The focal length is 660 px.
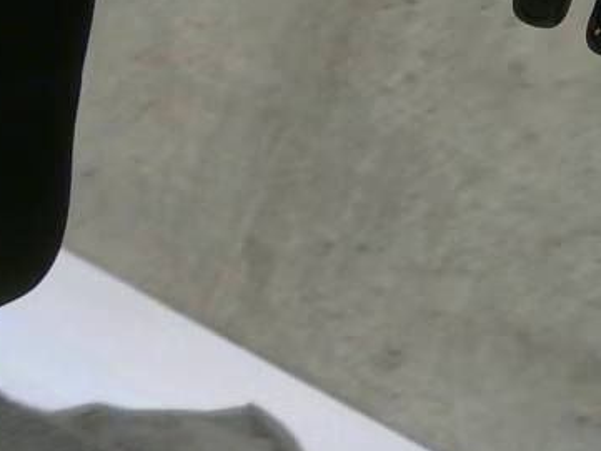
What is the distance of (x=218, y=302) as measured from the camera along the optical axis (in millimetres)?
771

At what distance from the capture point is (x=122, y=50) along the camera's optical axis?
77.6 centimetres

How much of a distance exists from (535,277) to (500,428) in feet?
0.541

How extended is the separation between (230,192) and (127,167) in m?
0.136

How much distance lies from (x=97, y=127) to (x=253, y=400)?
375mm

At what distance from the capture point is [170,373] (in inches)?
26.35

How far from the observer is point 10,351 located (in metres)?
0.609

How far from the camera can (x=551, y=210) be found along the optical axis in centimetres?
63.8

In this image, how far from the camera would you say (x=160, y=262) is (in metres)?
0.791

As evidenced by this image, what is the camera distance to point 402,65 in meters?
0.671

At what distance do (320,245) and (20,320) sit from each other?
30.9cm

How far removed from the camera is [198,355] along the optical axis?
0.716m

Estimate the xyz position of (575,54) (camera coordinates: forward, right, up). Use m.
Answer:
(0.614, 0.267, 0.167)

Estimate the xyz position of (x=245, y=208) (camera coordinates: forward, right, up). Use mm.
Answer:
(747, -61, 19)

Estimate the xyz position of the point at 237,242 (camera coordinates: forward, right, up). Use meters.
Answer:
(0.755, -0.071, -0.018)

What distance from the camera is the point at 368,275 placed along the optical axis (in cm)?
70.9

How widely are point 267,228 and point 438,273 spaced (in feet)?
0.644

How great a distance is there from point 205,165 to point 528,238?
1.195 feet
